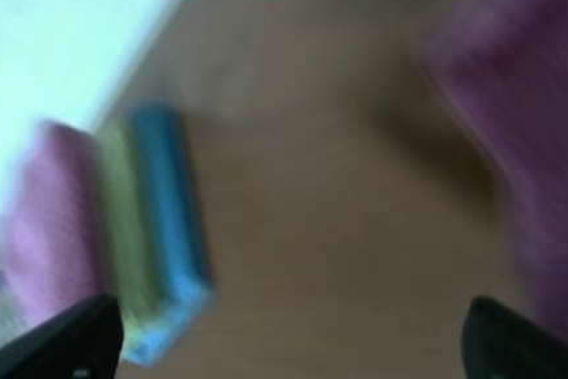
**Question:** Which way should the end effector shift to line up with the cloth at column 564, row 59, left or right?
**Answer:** right

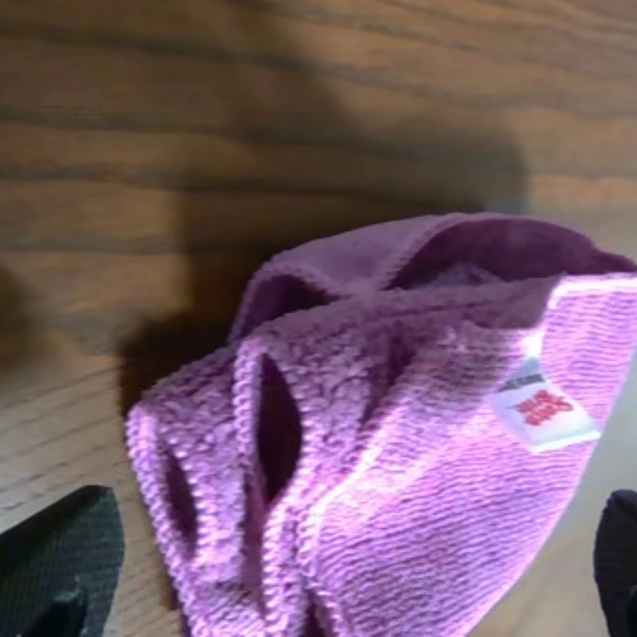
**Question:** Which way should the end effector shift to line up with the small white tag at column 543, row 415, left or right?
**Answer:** right

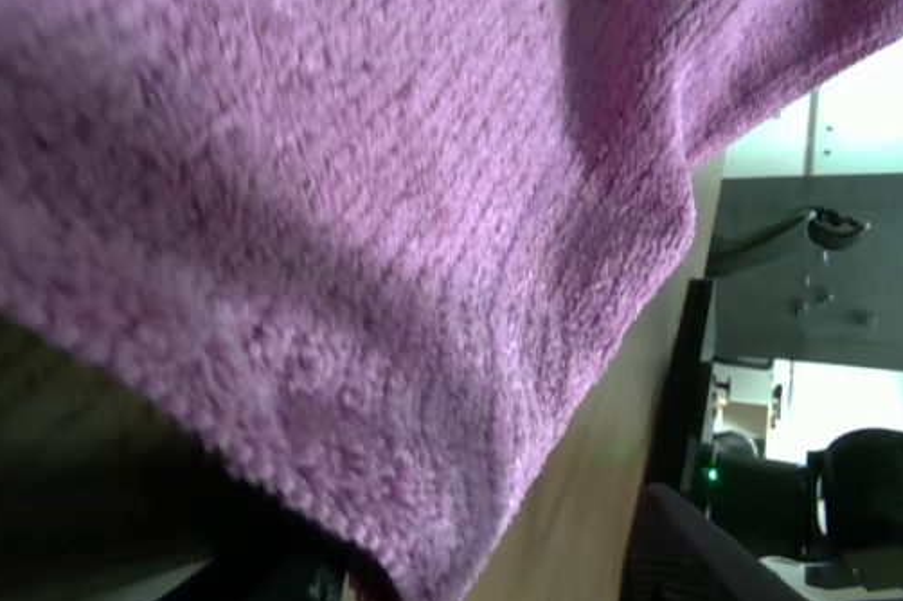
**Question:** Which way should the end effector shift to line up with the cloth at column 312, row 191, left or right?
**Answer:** left

